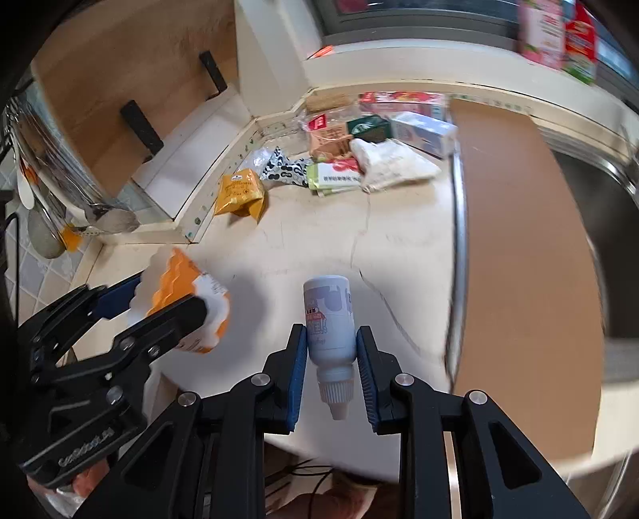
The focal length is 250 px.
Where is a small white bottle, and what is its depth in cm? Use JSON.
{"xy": [327, 294], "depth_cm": 11.4}
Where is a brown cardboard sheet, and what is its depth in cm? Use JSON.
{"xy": [533, 335], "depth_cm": 14.6}
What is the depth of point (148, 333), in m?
0.084
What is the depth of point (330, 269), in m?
0.236
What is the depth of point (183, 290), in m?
0.117
